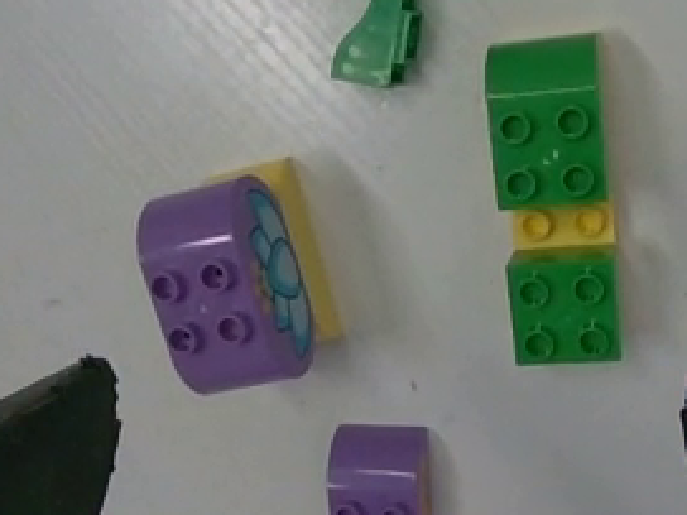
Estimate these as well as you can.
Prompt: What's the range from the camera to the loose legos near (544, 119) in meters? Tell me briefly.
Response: The depth is 0.275 m.

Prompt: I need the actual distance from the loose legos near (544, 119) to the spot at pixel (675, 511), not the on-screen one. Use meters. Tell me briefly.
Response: About 0.143 m.

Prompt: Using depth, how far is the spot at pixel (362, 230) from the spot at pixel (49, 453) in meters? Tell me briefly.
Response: I'd say 0.210 m.

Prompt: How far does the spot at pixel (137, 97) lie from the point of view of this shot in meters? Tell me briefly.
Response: Roughly 0.344 m.

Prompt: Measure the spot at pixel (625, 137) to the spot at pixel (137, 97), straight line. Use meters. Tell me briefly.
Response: Best guess: 0.163 m.

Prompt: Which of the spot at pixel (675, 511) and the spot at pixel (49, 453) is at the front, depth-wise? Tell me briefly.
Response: Going with the spot at pixel (49, 453).

